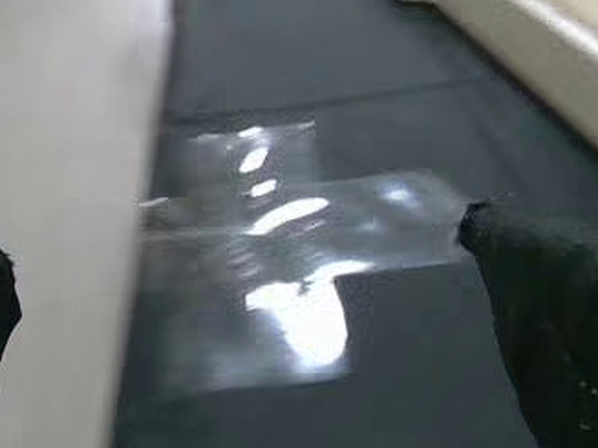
(1) Measure the straight-line distance from the surface at (560, 106) to the surface at (304, 337). (in meters)
Solution: About 0.170 m.
(2) Which one is more in the foreground, the surface at (150, 273) or the surface at (315, 441)?
Solution: The surface at (315, 441).
(3) Please determine how far apart the surface at (308, 86) and the surface at (150, 273) are. (in meters)
Solution: About 0.151 m.
(4) in the picture how much farther away the surface at (560, 106) is than the surface at (304, 337)
(in meters)
Solution: About 0.094 m.
(5) Is the camera more than 0.22 m away from the surface at (185, 147)?
Solution: Yep.
(6) Could you work out the distance between the surface at (185, 147) and the surface at (315, 441) in meters?
Solution: About 0.176 m.
